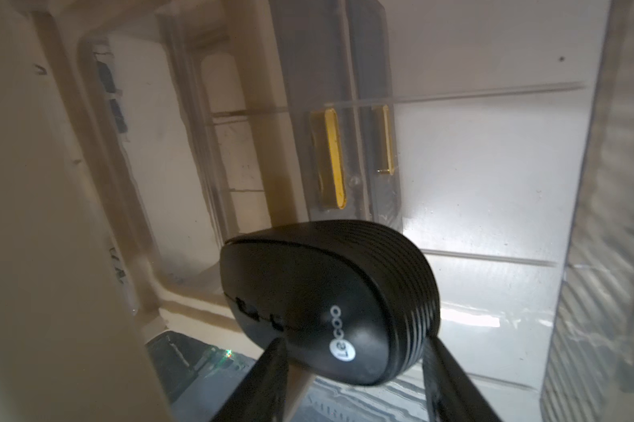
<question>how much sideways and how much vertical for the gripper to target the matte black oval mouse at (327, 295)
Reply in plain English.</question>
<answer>Just 10 millimetres left and 9 millimetres up.</answer>
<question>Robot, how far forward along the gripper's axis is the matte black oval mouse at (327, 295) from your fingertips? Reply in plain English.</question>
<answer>Close to 18 millimetres.</answer>
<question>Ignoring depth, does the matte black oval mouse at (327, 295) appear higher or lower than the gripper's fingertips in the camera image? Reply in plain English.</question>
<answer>The matte black oval mouse at (327, 295) is higher in the camera image.</answer>
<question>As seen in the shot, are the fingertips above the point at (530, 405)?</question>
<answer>Yes.</answer>
